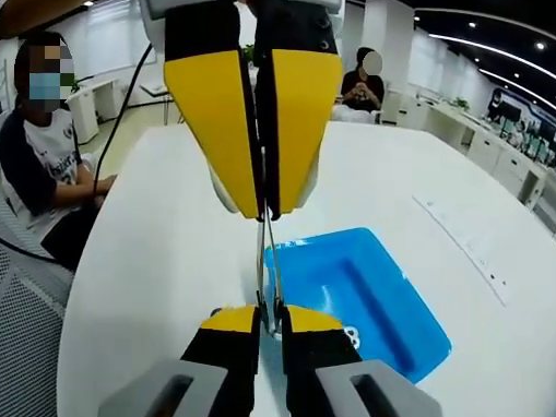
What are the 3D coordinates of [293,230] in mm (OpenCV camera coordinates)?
(20, 30, 309)

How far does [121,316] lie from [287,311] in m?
0.195

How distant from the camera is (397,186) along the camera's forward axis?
0.436 metres

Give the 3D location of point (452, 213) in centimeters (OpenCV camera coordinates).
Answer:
(36.1, 1.3, 37.9)

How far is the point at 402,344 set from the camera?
6.96 inches

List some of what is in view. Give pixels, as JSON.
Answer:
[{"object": "tweezers", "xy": [267, 262]}]

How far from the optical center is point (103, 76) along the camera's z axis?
286.2 centimetres

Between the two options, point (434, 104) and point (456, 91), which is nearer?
point (434, 104)

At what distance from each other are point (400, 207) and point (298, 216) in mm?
196

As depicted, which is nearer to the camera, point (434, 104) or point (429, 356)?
point (429, 356)

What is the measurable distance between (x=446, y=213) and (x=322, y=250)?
32.4cm

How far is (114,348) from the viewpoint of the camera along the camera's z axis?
148 mm

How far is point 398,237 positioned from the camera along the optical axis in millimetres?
313

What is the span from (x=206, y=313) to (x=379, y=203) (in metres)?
0.325

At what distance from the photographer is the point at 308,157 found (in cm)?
6.1

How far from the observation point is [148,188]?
354 millimetres

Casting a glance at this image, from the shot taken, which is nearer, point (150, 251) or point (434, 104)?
point (150, 251)

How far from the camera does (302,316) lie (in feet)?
0.295
